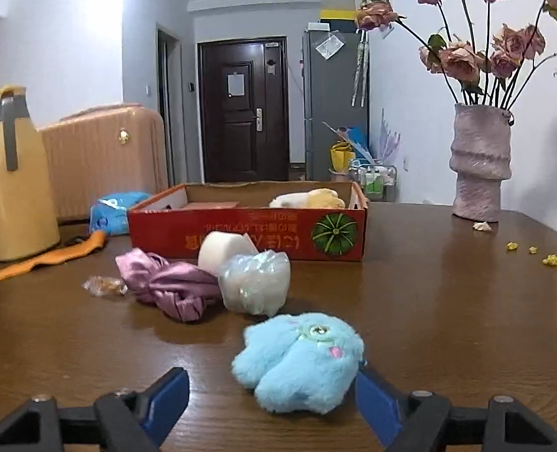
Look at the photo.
Please compute the straight-line distance between the vase @ x=479, y=165 and the surface at x=181, y=124. Measure in cm.
About 403.4 centimetres.
the depth at the vase @ x=479, y=165 in cm?
I'd say 65.8 centimetres.
Need to know if the surface at x=139, y=163 is further from the camera than the surface at x=148, y=332. Reply YES or NO.
YES
Tell me if the surface at x=181, y=124 is beyond 900 centimetres from the camera. Reply YES or NO.
NO
Check which of the surface at x=4, y=134 and the surface at x=238, y=399 is farther from the camera.
My answer is the surface at x=4, y=134.
From this vantage point, how far off is the surface at x=237, y=41 in cm?
Its depth is about 456.2 centimetres.
What is the depth value of the surface at x=167, y=90 in cm?
388.2 centimetres or so.
Estimate the true distance between the surface at x=238, y=399 and the surface at x=139, y=163. Measure in cm.
Around 59.9 centimetres, point to point.
